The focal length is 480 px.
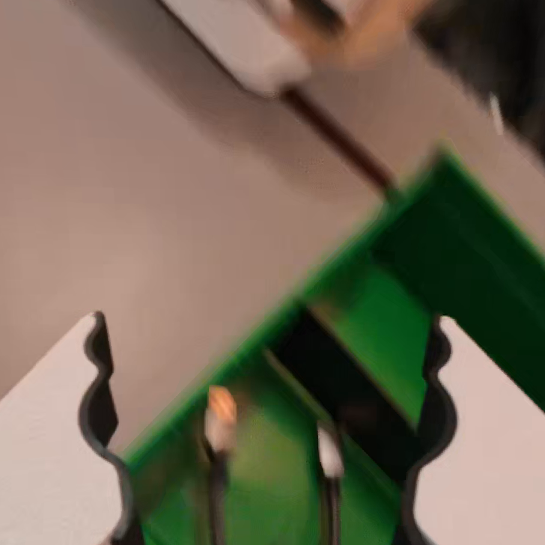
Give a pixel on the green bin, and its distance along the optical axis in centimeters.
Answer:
(515, 313), 34.5 centimeters

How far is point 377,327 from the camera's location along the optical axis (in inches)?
14.78

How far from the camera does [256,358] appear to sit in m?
0.330

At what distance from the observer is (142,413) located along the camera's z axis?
0.948ft

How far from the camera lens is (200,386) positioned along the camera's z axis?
20.9 centimetres

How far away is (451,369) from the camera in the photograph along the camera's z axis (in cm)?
10.1

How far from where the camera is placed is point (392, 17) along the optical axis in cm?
31.3

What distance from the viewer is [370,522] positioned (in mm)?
305

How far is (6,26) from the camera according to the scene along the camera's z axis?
37.1 cm
